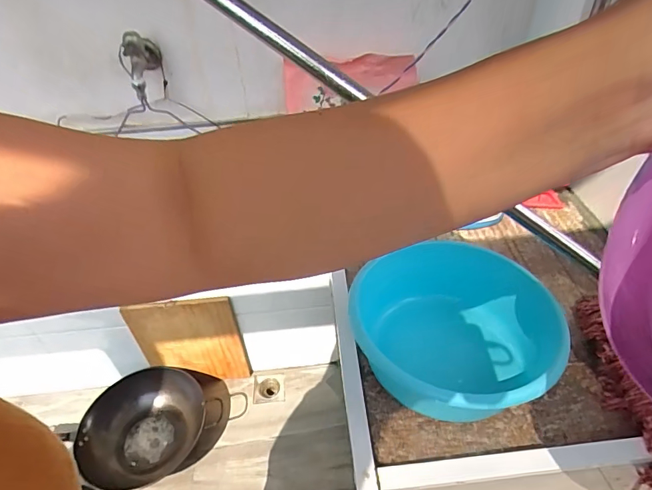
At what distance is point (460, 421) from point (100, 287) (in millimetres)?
509

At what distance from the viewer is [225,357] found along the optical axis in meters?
1.367

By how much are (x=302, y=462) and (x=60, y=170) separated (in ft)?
4.076

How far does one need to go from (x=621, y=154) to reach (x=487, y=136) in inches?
2.03

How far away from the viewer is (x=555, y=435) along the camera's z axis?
0.566m

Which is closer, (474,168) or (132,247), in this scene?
(474,168)

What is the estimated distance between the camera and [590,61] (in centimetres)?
14.5

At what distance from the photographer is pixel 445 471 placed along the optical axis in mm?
516

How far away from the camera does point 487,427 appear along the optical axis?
0.576 metres

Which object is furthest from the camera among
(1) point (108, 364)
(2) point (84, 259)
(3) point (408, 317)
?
(1) point (108, 364)

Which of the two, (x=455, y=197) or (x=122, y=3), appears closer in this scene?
(x=455, y=197)

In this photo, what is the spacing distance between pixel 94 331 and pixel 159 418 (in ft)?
1.092

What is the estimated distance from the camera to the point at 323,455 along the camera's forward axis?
1241 millimetres

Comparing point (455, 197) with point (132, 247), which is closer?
point (455, 197)

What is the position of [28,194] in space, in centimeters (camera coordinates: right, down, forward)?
(-11.9, -2.0, 17.1)

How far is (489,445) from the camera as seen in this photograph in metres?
0.556

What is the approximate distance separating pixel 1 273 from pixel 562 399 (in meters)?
0.666

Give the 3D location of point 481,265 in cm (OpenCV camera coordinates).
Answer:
(24.9, 3.4, 68.2)

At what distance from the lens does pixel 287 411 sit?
4.444 ft

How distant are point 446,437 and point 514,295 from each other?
0.237 meters

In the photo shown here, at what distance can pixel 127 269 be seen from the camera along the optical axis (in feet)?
0.690

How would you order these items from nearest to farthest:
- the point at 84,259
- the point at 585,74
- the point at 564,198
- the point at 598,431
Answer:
the point at 585,74 → the point at 84,259 → the point at 598,431 → the point at 564,198

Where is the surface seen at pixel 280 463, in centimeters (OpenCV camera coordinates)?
(-13.2, 63.3, 123.6)
